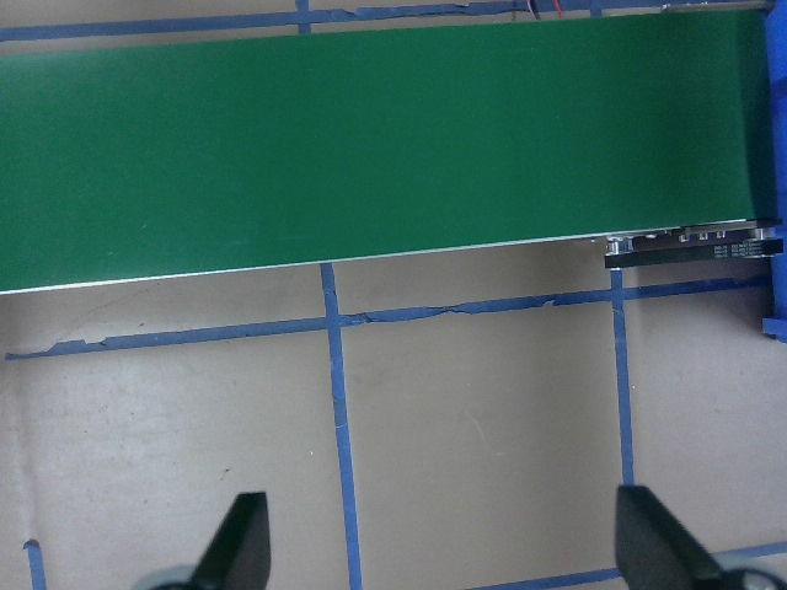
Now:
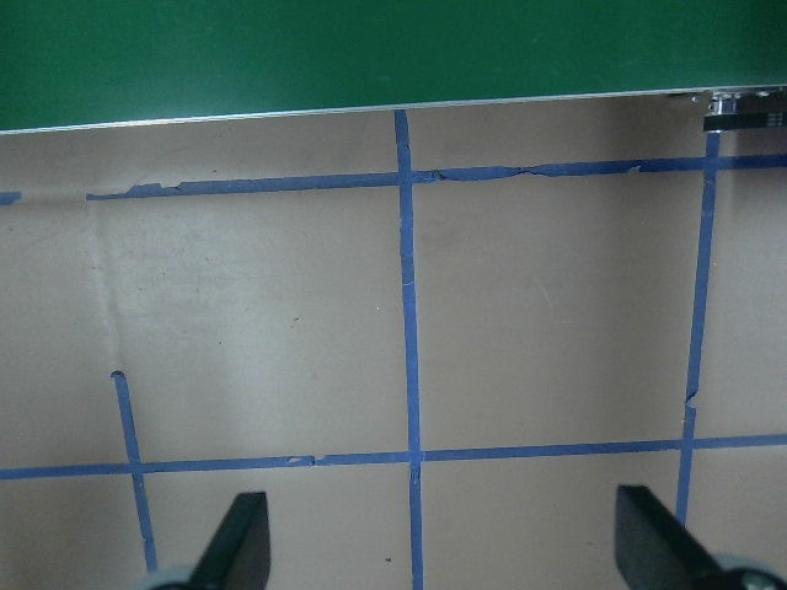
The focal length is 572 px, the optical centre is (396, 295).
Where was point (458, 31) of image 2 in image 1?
[371, 194]
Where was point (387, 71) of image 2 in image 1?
[308, 231]
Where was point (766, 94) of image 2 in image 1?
[654, 236]
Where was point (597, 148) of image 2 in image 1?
[512, 285]
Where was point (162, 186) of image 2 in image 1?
[86, 342]
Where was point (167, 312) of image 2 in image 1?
[88, 472]
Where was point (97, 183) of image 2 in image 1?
[18, 342]
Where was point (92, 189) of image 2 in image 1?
[13, 349]
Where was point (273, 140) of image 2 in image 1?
[201, 292]
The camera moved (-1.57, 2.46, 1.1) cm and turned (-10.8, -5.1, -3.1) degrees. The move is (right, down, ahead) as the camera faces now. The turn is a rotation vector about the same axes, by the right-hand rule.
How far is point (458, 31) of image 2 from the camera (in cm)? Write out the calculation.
In image 1: (371, 194)
Lens distortion: small
Corrected for the turn = (371, 194) rotated by (10.8, 5.1, 3.1) degrees = (431, 78)
Parallax in y = 78 − 31 = 47 px
Pixels from centre = 78 − 295 = -217 px
Depth = (focal length × move down − pixels from centre × move ahead) ÷ parallax = (572 × 2.46 − (-217) × 1.1) ÷ 47 = (1407.12 − (-238.7)) ÷ 47 = 1645.82 ÷ 47 = 35.0 cm
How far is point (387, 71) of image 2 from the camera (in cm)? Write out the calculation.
In image 1: (308, 231)
Lens distortion: small
Corrected for the turn = (308, 231) rotated by (10.8, 5.1, 3.1) degrees = (364, 116)
Parallax in y = 116 − 71 = 45 px
Pixels from centre = 116 − 295 = -179 px
Depth = (focal length × move down − pixels from centre × move ahead) ÷ parallax = (572 × 2.46 − (-179) × 1.1) ÷ 45 = (1407.12 − (-196.9)) ÷ 45 = 1604.02 ÷ 45 = 35.6 cm
